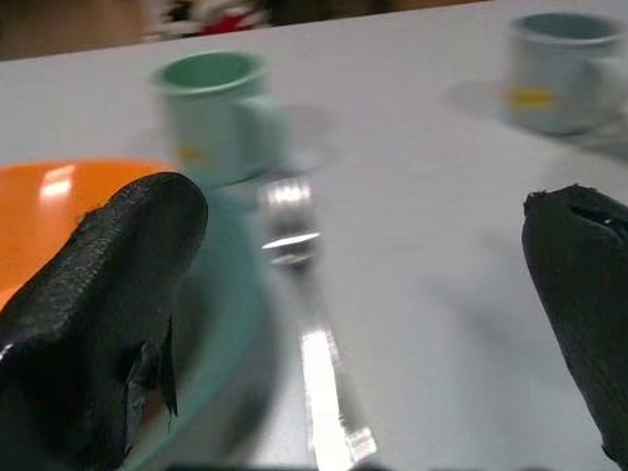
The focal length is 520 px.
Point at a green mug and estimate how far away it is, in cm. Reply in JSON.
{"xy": [224, 121], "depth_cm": 33.8}
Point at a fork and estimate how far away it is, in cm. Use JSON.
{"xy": [340, 438], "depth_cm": 21.1}
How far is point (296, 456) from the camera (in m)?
0.206
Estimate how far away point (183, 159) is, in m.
0.362
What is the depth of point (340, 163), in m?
0.390
